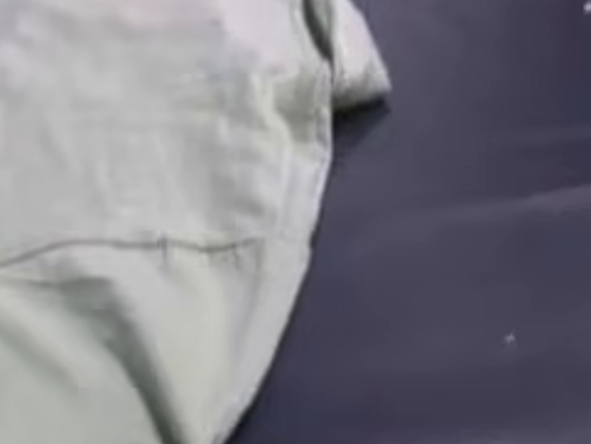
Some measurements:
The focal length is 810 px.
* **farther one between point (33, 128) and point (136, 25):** Point (136, 25).
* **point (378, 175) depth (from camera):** 0.34 m.
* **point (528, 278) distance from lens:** 0.30 m.
